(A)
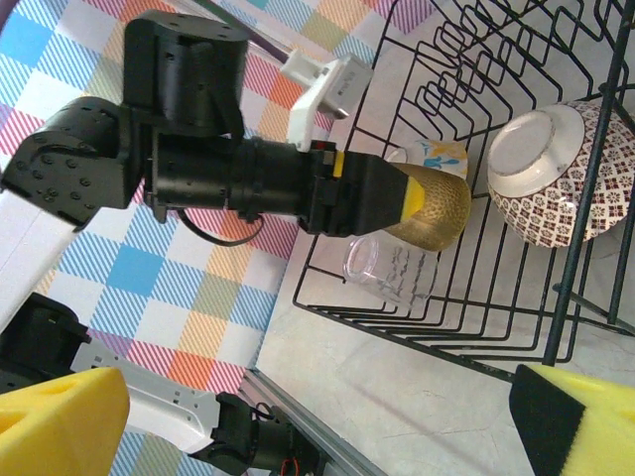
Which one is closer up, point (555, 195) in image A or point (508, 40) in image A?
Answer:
Point (555, 195) in image A
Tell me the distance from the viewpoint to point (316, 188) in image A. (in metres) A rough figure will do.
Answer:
0.27 m
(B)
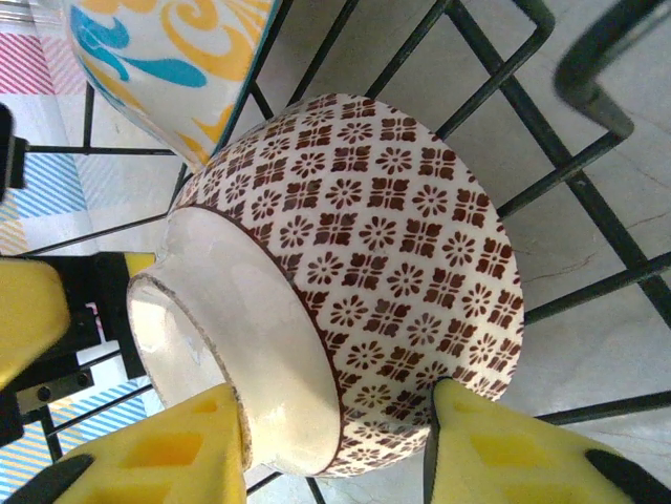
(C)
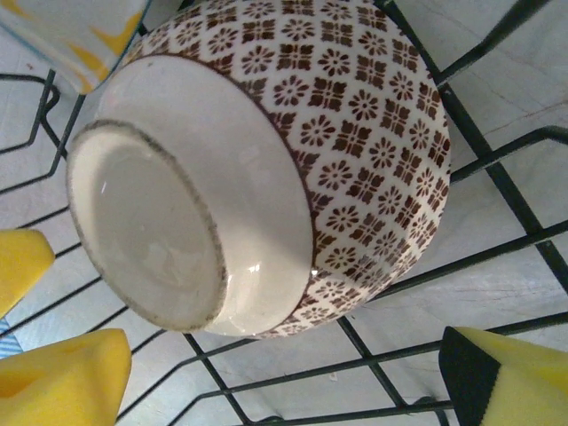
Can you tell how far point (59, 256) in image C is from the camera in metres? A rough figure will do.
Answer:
0.32 m
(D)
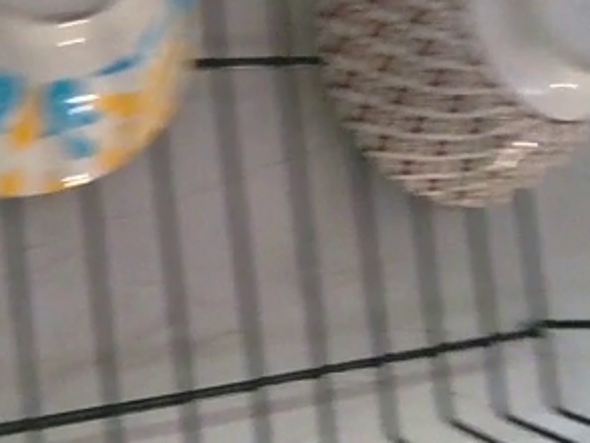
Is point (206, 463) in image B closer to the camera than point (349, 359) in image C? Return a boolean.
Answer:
True
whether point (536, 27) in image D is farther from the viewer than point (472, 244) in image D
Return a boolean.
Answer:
False
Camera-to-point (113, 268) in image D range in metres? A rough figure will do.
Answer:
0.27 m
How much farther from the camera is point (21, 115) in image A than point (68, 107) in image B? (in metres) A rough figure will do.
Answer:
0.22 m
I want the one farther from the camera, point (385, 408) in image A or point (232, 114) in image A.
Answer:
Point (385, 408) in image A
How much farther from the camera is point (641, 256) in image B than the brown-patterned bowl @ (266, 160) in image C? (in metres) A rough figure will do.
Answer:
0.03 m
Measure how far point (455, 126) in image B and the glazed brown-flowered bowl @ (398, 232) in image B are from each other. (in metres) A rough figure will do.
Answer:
0.07 m
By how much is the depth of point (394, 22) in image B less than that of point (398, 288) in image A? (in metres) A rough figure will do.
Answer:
0.27 m
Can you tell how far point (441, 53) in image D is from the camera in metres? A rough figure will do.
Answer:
0.26 m
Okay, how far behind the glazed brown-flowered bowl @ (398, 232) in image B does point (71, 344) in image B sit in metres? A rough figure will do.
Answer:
0.10 m
